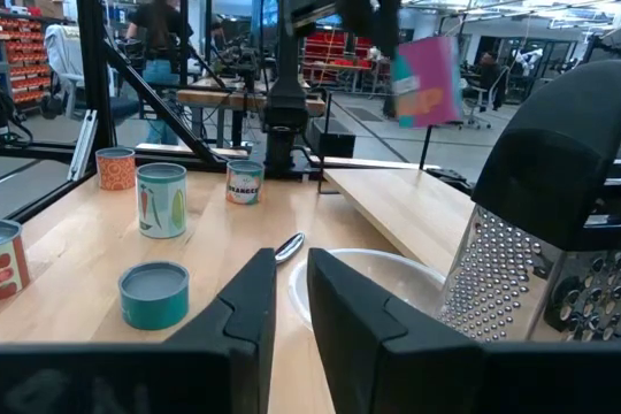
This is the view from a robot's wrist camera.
<question>Measuring the gap starting at the grater and ending at the gripper, which direction would the ruler point, from the camera's view, right or left?</question>
<answer>left</answer>
<question>Should a centred tool travel away from or towards the right side of the frame to grab the grater?</question>
<answer>towards</answer>
